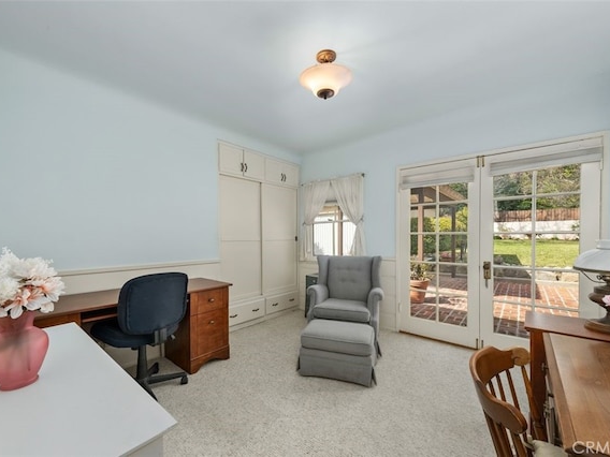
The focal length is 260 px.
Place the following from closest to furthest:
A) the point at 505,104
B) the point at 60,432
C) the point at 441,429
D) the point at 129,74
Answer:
the point at 60,432 → the point at 441,429 → the point at 129,74 → the point at 505,104

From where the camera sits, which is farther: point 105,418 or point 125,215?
point 125,215

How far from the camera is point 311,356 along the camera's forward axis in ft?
7.39

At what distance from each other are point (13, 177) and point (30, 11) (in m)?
1.13

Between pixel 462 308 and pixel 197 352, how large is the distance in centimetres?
283

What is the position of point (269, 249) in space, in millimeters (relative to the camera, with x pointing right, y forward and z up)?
(-559, 3902, -320)

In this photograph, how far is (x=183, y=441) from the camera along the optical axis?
5.07ft

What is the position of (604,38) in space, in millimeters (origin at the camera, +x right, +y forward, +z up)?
(2029, 1860, 1298)

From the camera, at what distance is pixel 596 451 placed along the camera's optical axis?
679 mm

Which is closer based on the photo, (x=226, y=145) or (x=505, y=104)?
(x=505, y=104)

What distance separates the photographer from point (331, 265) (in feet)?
10.9

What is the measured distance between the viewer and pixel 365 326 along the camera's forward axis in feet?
7.67

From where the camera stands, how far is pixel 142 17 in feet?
5.16

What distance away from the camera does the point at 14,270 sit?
849mm

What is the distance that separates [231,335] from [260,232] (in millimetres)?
1427

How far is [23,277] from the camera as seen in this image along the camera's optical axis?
0.85 meters

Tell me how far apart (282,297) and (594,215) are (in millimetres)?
3536

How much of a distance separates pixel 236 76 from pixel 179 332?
236cm

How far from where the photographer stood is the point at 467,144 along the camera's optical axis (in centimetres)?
293

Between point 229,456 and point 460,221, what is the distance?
2.99 m

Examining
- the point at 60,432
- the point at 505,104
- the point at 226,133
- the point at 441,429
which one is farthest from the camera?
the point at 226,133

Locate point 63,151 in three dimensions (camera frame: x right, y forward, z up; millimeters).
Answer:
(-2025, 2081, 642)
